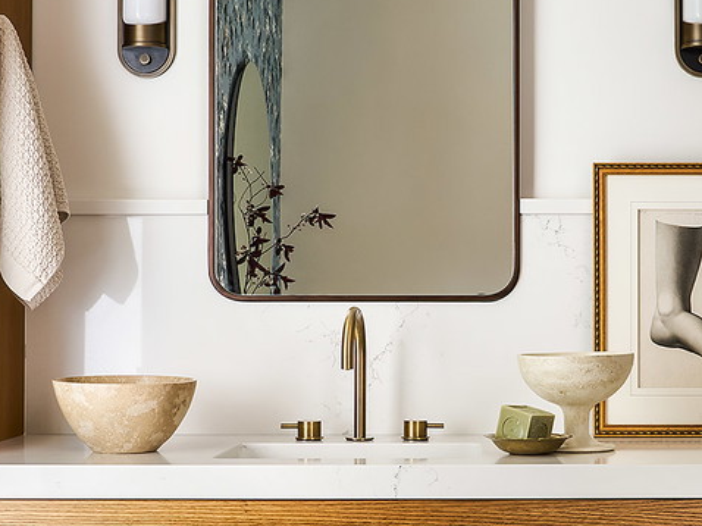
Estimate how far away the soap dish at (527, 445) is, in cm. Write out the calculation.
Opposite edges: (491, 440), (565, 440)
Physical size ≈ 13.0 cm
Apparent size = 565 - 491 = 74 px
Focal length ≈ 1330 px
Distance = focal length × physical size / apparent size = 1330 × 13.0 / 74 = 233.6 cm
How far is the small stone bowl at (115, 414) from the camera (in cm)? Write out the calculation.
Opposite edges: (52, 385), (197, 385)
Physical size ≈ 24.8 cm
Apparent size = 197 - 52 = 145 px
Distance = focal length × physical size / apparent size = 1330 × 24.8 / 145 = 227.5 cm
